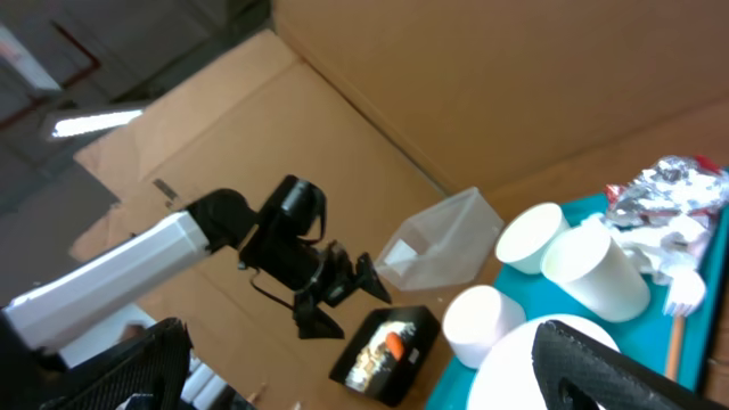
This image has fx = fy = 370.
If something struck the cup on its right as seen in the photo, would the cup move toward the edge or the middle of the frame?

the middle

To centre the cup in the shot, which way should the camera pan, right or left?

right

